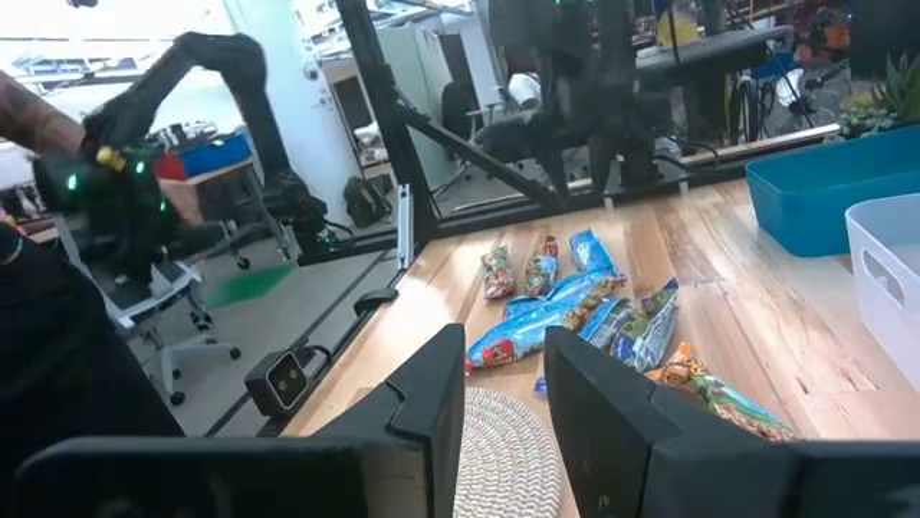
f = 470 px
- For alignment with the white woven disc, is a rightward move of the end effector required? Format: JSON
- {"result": true}
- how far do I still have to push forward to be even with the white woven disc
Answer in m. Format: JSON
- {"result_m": 0.134}
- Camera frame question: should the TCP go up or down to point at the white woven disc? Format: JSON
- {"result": "down"}
